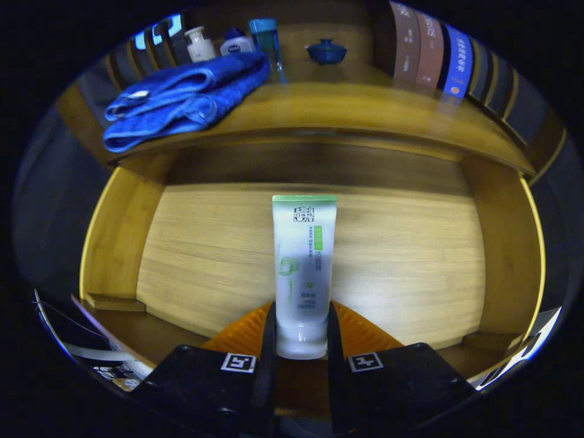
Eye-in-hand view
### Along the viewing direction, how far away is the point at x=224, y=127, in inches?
5.3 in

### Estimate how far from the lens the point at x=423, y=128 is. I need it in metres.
0.111 m

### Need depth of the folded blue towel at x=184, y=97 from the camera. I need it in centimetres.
11.3 cm

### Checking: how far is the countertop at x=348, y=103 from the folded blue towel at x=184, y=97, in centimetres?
13.6 cm

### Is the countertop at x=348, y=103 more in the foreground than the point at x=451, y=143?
No

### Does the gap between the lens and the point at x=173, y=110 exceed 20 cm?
No

